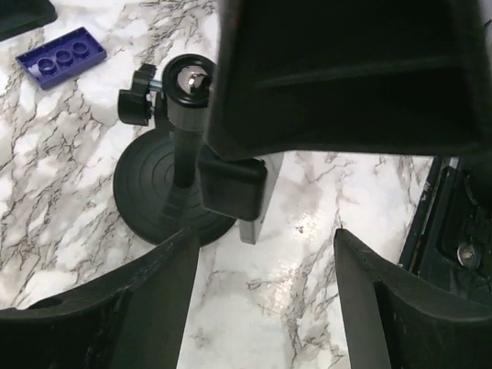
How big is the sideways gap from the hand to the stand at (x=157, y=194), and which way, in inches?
left: 3.8
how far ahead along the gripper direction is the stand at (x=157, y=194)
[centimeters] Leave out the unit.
11.1
